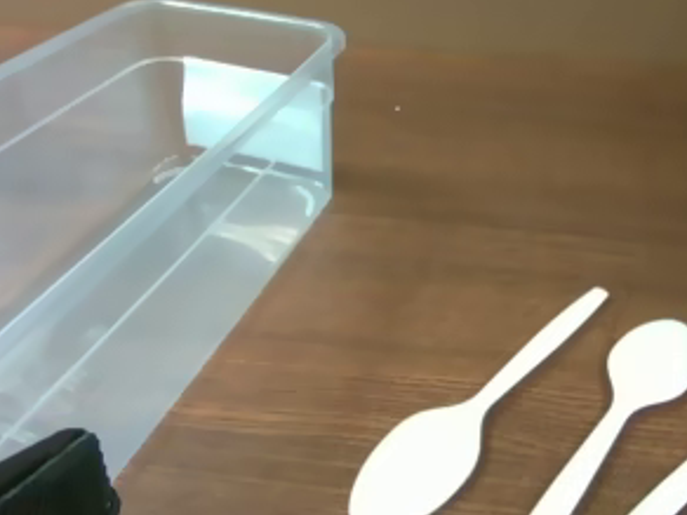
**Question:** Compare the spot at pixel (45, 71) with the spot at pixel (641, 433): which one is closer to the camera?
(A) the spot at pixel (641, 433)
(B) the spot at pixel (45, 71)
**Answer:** A

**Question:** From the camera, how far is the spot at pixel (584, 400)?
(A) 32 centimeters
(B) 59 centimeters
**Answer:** A

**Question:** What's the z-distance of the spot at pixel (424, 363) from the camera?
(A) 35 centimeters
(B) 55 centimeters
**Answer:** A

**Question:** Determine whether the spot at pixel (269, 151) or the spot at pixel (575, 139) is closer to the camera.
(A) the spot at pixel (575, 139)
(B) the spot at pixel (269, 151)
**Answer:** B

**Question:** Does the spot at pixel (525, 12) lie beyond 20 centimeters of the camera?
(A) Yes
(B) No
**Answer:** A

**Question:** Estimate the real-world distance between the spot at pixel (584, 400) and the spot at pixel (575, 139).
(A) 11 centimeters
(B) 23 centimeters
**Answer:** B

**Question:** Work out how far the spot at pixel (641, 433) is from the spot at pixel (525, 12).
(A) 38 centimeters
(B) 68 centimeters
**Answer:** A

